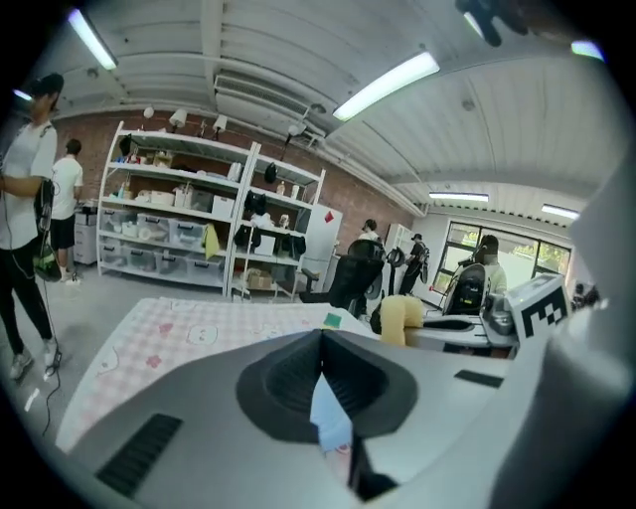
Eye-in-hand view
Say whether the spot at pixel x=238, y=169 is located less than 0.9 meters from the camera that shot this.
No.
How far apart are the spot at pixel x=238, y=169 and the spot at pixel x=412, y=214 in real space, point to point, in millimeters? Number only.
4767
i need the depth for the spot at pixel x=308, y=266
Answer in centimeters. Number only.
233.2
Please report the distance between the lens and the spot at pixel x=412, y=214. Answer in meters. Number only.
4.191
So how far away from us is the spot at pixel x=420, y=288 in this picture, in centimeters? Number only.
393.2
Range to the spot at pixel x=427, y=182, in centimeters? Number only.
239.8
